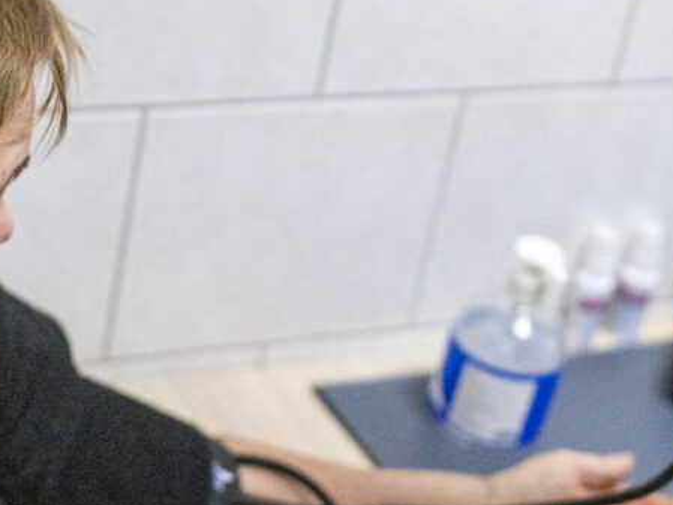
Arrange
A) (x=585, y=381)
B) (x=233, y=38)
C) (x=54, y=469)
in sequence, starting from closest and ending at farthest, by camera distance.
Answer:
(x=54, y=469) < (x=233, y=38) < (x=585, y=381)

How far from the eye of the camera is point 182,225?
151 cm

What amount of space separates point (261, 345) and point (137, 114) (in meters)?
0.32

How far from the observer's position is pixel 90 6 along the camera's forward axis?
4.41 ft

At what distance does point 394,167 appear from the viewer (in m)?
1.59

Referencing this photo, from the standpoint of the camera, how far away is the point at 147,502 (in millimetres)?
1242

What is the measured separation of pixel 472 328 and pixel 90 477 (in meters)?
0.50

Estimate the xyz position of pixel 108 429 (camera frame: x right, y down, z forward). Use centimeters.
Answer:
(-17, 13, 123)

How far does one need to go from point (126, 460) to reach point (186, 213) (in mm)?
330

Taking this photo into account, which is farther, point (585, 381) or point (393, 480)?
point (585, 381)

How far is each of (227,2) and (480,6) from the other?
264 mm

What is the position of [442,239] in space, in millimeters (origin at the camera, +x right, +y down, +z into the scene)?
(109, -14, 1672)

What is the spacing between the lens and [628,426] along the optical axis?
5.34ft

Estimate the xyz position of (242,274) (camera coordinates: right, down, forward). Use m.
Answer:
(-0.09, 0.02, 1.57)

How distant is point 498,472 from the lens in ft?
4.92

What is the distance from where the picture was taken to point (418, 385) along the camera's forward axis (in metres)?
1.65

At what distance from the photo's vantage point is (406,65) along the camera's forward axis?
5.03 ft

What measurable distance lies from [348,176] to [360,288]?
142 millimetres

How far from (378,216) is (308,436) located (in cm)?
23

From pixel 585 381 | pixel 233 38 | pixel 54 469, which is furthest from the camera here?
pixel 585 381

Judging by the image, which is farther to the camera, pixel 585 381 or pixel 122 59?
pixel 585 381

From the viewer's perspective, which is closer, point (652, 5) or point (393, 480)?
point (393, 480)

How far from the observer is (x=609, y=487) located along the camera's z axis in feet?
4.68
